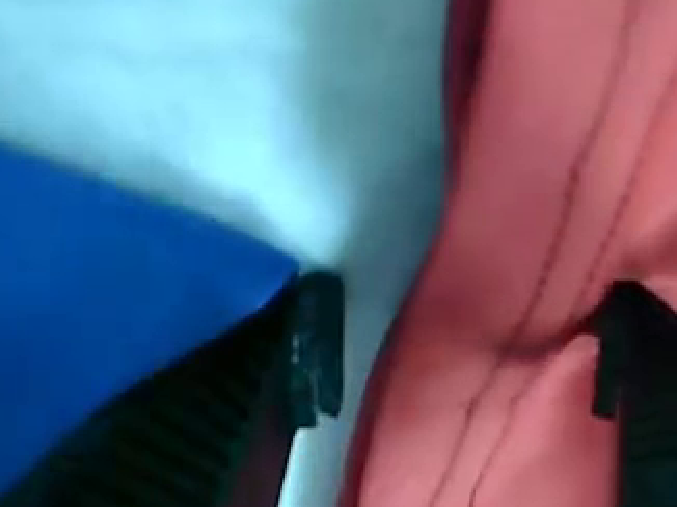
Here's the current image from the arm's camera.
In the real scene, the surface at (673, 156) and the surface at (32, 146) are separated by 6.7 centimetres, point to point.
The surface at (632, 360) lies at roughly 10.7 centimetres from the camera.
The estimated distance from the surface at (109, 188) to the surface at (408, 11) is 3.4 centimetres.
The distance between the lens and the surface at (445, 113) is 9.4 centimetres.
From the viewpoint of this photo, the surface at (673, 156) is 9.9 centimetres away.
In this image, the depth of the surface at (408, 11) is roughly 8.6 centimetres.
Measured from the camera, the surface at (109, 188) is 9.3 centimetres away.
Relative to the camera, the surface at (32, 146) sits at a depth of 9.7 centimetres.
